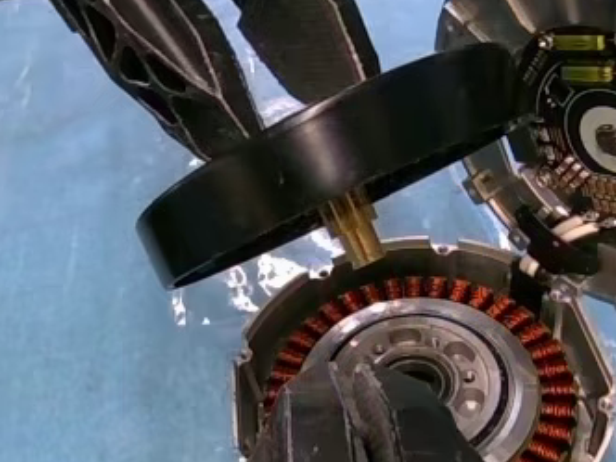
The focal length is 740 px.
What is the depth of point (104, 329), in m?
0.261
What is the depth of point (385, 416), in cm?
8.0
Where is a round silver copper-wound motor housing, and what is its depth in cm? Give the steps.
Position in the image: (524, 381)
Edges: (252, 318), (613, 421)
Size in pixels = sqrt((613 - 252)^2 + (421 - 318)^2) = 375 px
Physical size ≈ 8.6 cm
Depth = focal length * physical size / size in pixels = 740 * 8.6 / 375 = 17.0 cm
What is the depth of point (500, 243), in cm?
23.6
